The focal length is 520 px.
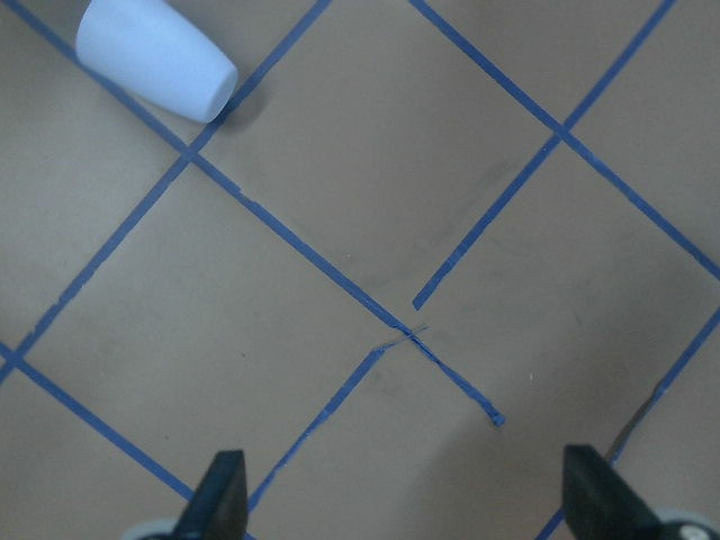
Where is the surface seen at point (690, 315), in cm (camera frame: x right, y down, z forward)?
(31.3, 4.2, 49.7)

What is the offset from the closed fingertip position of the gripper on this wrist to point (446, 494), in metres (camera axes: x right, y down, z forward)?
(0.067, 0.150, 0.327)

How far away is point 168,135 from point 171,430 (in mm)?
262

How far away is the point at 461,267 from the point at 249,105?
240mm

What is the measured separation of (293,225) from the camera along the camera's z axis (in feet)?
1.538

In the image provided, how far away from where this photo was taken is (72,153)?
1.490 ft

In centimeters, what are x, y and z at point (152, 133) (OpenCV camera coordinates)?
(-18.3, -12.1, 45.8)

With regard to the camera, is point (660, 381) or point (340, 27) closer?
point (340, 27)

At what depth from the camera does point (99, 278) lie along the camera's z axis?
459 mm

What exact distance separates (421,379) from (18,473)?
368 mm

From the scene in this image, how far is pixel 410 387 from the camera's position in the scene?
48.1 cm

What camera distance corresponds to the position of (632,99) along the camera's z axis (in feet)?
1.591

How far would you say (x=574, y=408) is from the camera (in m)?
0.493

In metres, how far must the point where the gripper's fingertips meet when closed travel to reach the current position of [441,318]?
0.327

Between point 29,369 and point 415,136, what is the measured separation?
0.400 metres

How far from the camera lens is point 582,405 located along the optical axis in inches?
19.42

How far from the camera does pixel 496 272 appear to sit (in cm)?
48.3

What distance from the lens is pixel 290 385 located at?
474 mm

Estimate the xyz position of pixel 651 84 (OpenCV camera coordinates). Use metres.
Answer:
(0.271, -0.174, 0.485)

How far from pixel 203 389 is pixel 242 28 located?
1.058ft

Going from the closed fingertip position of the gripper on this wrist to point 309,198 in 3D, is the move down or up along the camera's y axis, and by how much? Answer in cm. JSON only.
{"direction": "up", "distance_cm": 12.3}

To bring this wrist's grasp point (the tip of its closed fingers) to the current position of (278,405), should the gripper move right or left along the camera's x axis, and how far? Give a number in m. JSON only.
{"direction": "left", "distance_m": 0.087}

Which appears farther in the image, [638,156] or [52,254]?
[638,156]

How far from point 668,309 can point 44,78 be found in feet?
1.979

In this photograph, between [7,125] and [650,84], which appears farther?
[650,84]
